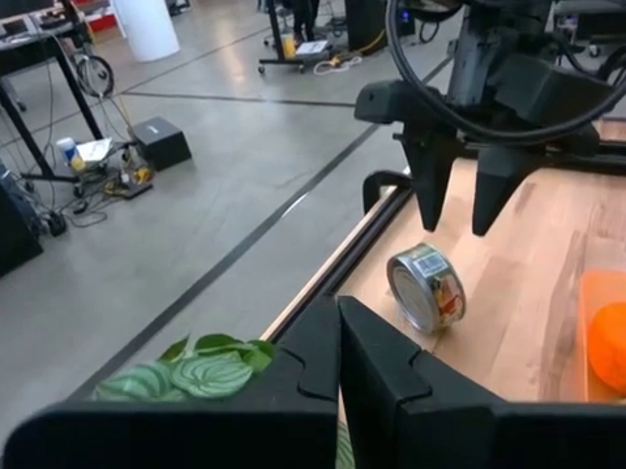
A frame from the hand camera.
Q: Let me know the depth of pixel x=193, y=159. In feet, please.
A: Depth: 10.1 ft.
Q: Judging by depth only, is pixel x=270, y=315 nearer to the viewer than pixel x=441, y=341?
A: nope
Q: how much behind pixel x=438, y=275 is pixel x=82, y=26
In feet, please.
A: Around 7.9 ft, I think.
